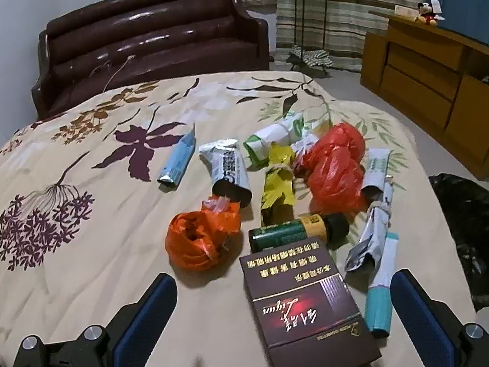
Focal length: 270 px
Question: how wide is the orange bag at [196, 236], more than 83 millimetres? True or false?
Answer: false

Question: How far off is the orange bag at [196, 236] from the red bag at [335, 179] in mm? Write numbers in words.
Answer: one hundred eight millimetres

